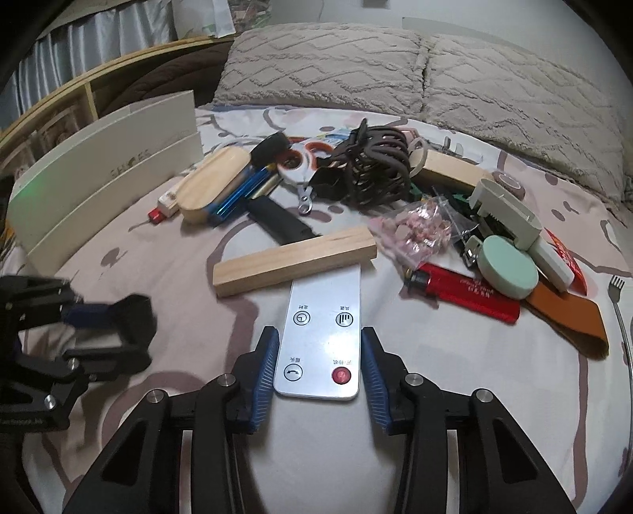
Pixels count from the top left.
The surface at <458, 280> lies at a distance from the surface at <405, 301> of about 0.037 metres.
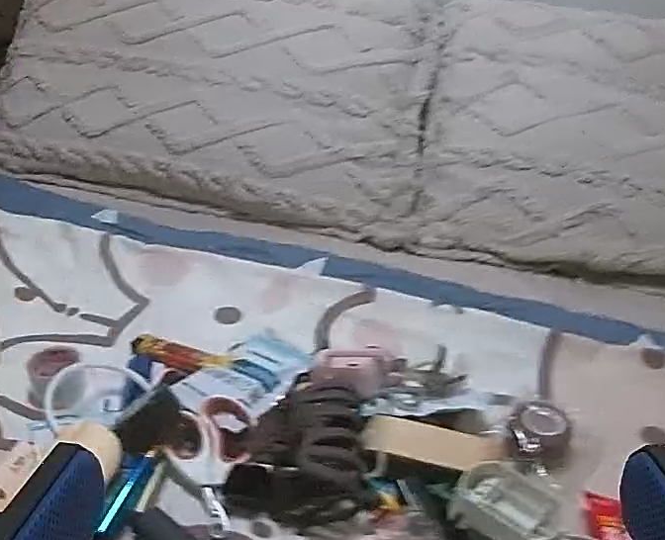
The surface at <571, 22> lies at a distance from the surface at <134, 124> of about 0.607 metres.
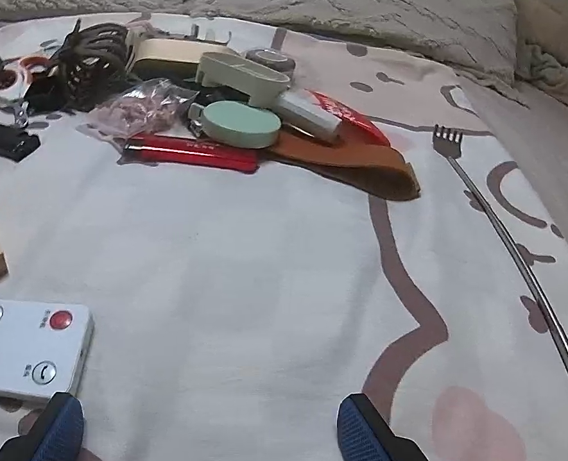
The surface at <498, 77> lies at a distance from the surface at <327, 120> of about 0.634 metres.
